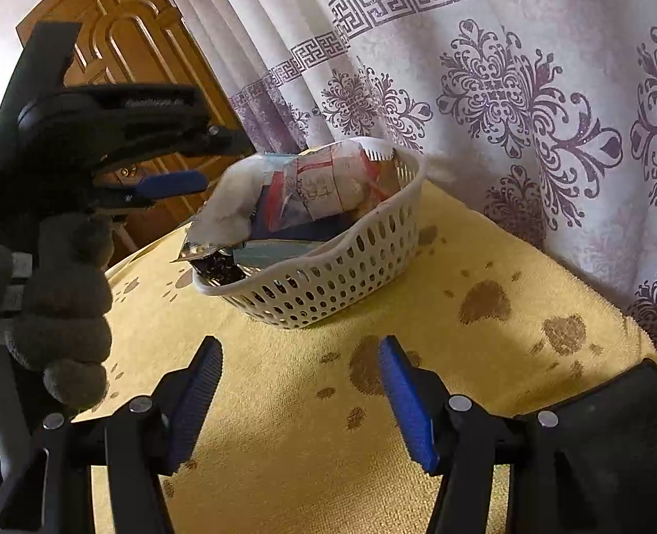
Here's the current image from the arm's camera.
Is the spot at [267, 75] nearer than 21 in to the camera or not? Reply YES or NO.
NO
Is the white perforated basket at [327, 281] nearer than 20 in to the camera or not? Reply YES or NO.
YES
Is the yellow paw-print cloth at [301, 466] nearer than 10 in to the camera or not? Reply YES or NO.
YES
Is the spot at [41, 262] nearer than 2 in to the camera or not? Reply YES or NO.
NO
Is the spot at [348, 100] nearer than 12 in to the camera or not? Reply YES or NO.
NO
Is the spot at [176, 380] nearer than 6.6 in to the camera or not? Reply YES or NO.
YES
